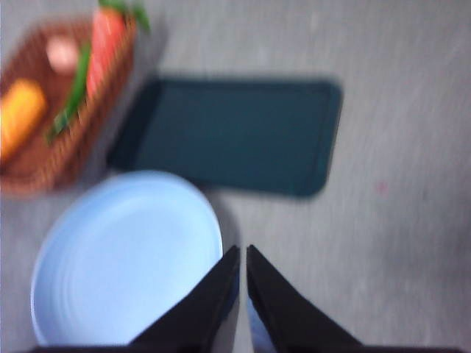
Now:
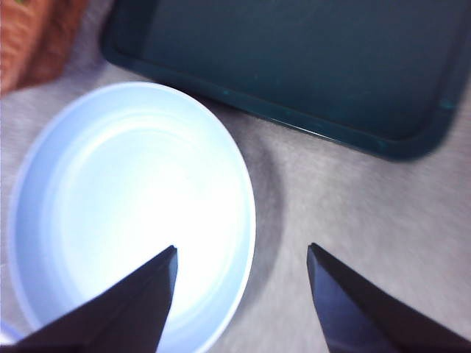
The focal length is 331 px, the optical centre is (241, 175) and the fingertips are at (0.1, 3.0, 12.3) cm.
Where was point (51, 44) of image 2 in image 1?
[73, 162]
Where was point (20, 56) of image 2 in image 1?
[58, 167]
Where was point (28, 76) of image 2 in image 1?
[57, 182]
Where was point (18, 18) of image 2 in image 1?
[58, 145]
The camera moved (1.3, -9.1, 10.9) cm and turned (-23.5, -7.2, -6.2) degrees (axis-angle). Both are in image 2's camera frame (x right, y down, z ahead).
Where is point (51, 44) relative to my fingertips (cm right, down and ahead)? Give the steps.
In image 1: (73, 162)
Lens distortion: small
Without the rotation = (73, 162) rotated by (23.5, 7.2, 6.2) degrees = (117, 3)
Parallax in x = 117 − 51 = 66 px
Pixels from centre = 117 − 241 = -124 px
Depth = (focal length × move right − pixels from centre × move ahead) / parallax = (331 × 1.3 − (-124) × 10.9) / 66 = (430.3 − (-1351.6)) / 66 = 1781.9 / 66 = 27.0 cm
Right of the camera = (x − centre x) × depth / focal length = (51 − 241) × 27.0 / 331 = -15.5 cm
Down from the camera = (y − centre y) × depth / focal length = (44 − 175) × 27.0 / 331 = -10.7 cm
Offset = (right, down, depth) − fingertips = (-15.5, -10.7, 27.0) − (0.1, 3.0, 12.3) = (-15.6, -13.7, 14.7) cm
Between the fingers? no
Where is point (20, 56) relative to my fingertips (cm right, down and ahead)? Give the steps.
In image 1: (58, 167)
Lens distortion: small
Without the rotation = (58, 167) rotated by (23.5, 7.2, 6.2) degrees = (102, 7)
Parallax in x = 102 − 20 = 82 px
Pixels from centre = 102 − 241 = -139 px
Depth = (focal length × move right − pixels from centre × move ahead) / parallax = (331 × 1.3 − (-139) × 10.9) / 82 = (430.3 − (-1515.1)) / 82 = 1945.4 / 82 = 23.7 cm
Right of the camera = (x − centre x) × depth / focal length = (20 − 241) × 23.7 / 331 = -15.8 cm
Down from the camera = (y − centre y) × depth / focal length = (56 − 175) × 23.7 / 331 = -8.5 cm
Offset = (right, down, depth) − fingertips = (-15.8, -8.5, 23.7) − (0.1, 3.0, 12.3) = (-15.9, -11.5, 11.4) cm
Between the fingers? no
